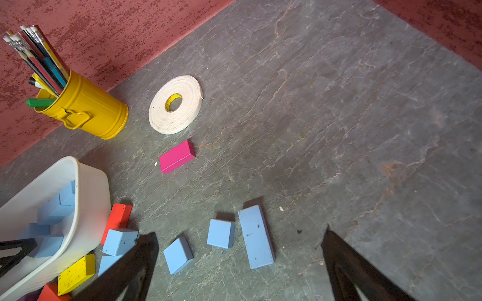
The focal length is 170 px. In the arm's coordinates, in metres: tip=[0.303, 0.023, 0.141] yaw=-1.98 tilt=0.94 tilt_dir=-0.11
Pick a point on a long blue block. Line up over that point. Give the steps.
Long blue block: at (257, 237)
Going straight down, the gripper lands at: (278, 236)
Offset right in the image ≈ -0.022 m
Offset up in the image ≈ -0.001 m
Image right, in the arm's axes = (cos(yaw), sin(yaw)) = (cos(-1.98), sin(-1.98)) = (-0.398, -0.917)
Image up, in the arm's axes = (-sin(yaw), cos(yaw)) = (0.917, -0.398)
Move = offset right × image right + offset up × image up = -0.022 × (-0.398, -0.917) + (-0.001) × (0.917, -0.398) = (0.008, 0.021) m
New position = tip + move = (0.303, 0.023) + (0.008, 0.021) = (0.311, 0.044) m
Length of the move = √(0.008² + 0.021²) = 0.022 m
Lined up before moving (within 0.02 m)? 0.022 ≥ 0.02, so no
